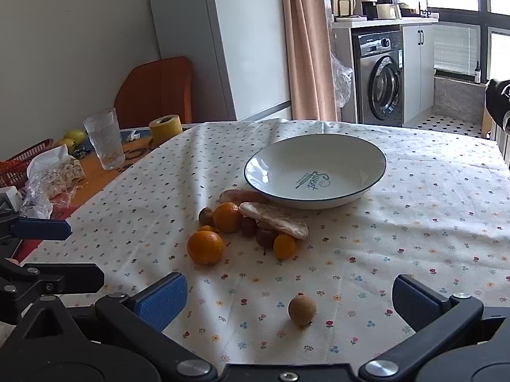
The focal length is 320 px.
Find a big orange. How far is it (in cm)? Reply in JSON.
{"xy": [206, 245], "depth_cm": 34.3}
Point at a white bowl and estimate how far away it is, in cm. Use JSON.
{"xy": [313, 172], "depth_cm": 50.2}
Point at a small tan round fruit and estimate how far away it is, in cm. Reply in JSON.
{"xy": [301, 307], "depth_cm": 27.2}
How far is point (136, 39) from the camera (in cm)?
130.3
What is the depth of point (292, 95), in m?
1.43
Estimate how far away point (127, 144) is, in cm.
78.8
